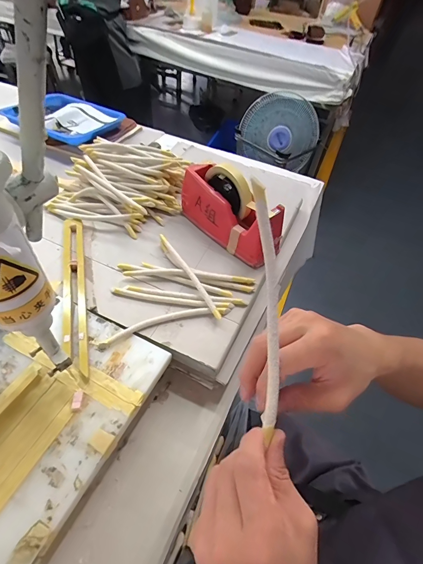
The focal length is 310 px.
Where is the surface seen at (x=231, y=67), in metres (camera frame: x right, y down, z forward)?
(0.107, -1.171, 1.687)

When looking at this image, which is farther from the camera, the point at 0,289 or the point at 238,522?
the point at 0,289

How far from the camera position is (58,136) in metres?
0.751

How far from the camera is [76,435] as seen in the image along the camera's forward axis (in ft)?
1.138

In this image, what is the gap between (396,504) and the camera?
11.34 inches

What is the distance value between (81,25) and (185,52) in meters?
0.521

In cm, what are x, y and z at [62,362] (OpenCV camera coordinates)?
(-17.0, 9.2, 35.2)

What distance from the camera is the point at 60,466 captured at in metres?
0.327

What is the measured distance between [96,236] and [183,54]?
1620mm

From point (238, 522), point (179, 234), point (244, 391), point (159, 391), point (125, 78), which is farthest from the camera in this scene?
point (125, 78)

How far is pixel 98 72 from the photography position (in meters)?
1.622

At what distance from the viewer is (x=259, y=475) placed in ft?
0.666

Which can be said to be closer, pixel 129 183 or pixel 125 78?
pixel 129 183

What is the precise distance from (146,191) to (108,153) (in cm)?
11.4

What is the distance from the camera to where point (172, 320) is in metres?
0.449

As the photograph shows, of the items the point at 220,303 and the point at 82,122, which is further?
the point at 82,122

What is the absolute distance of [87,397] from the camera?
0.375 metres

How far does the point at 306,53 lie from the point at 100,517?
222.8 centimetres

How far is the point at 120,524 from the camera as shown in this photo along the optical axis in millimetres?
345

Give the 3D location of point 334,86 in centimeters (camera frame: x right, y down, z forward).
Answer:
(62.3, -98.5, 156.1)

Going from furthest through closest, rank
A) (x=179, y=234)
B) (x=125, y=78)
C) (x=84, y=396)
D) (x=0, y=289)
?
(x=125, y=78) > (x=179, y=234) > (x=84, y=396) > (x=0, y=289)

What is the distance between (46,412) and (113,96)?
6.090 feet
